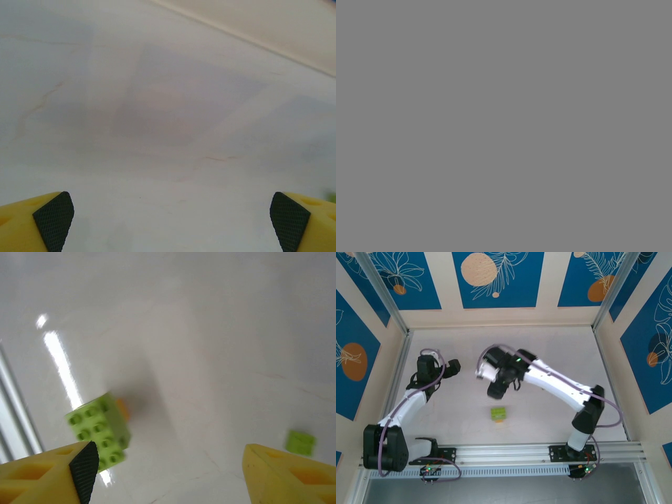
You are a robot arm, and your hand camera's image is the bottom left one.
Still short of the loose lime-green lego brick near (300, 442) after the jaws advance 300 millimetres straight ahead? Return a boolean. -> False
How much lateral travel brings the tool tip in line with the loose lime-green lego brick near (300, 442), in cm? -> Right by 19 centimetres.
